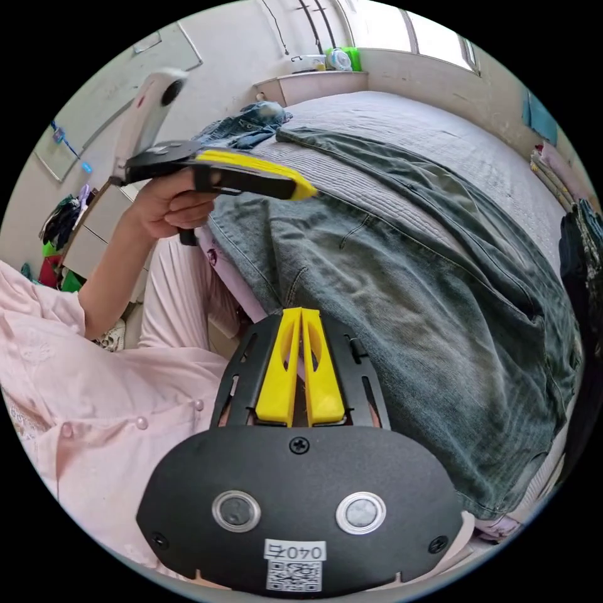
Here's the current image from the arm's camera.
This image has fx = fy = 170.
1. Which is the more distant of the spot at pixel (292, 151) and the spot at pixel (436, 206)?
The spot at pixel (292, 151)
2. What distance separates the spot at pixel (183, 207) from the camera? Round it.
13 cm
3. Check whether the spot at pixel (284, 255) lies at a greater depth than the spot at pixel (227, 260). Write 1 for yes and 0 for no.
0
